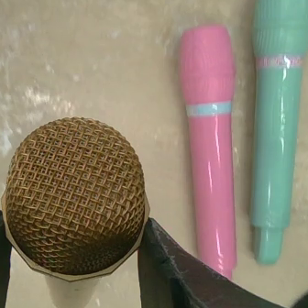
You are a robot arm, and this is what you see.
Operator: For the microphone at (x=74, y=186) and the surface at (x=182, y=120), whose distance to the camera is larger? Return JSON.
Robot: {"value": "surface at (x=182, y=120)"}
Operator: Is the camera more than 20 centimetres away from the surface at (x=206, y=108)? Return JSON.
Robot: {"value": true}
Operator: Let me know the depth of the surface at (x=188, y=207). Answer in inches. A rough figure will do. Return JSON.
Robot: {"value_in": 14}
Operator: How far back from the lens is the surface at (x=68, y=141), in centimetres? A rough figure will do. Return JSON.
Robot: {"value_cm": 12}
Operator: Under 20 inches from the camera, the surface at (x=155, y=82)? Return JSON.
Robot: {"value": true}
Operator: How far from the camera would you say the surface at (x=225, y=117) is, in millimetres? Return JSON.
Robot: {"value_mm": 325}
